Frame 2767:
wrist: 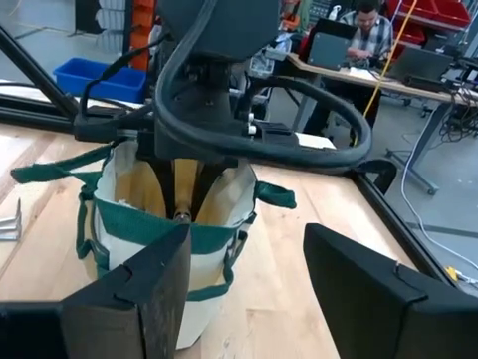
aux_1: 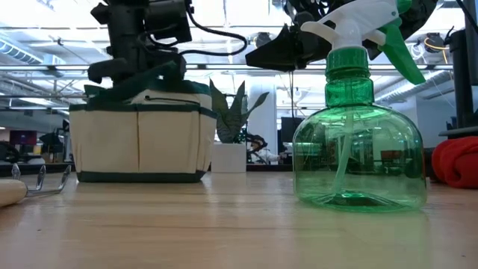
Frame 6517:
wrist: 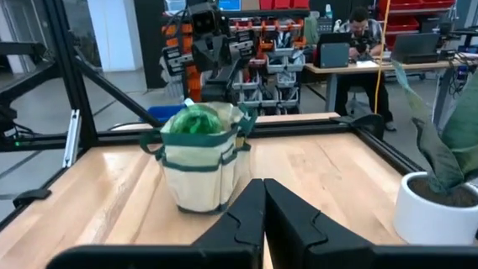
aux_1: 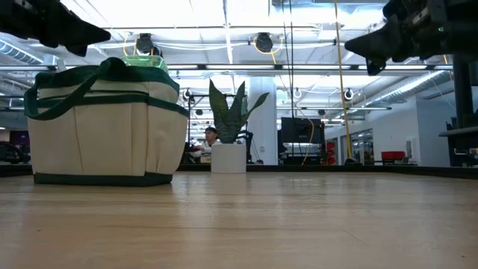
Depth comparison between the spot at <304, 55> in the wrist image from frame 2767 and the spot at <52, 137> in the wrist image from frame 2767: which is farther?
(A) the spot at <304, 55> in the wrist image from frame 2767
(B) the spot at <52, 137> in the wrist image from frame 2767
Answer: (A)
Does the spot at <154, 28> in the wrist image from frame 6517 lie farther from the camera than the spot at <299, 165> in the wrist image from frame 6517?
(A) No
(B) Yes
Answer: (B)
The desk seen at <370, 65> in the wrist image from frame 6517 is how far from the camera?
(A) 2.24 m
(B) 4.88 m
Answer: (A)
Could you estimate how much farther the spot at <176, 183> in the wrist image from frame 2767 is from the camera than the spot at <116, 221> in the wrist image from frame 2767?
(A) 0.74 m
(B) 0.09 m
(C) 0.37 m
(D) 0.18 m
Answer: (B)
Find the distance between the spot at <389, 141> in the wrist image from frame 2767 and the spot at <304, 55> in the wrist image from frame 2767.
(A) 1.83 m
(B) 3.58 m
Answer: (A)
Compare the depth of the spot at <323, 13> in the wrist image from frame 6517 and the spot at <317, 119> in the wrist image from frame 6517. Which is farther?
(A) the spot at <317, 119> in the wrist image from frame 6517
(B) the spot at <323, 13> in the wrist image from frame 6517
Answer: (B)
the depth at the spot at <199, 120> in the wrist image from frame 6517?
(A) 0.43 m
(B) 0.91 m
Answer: (A)
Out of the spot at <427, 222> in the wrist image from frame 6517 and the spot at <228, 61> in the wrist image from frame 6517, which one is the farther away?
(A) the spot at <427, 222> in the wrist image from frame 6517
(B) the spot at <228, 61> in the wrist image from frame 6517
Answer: (B)
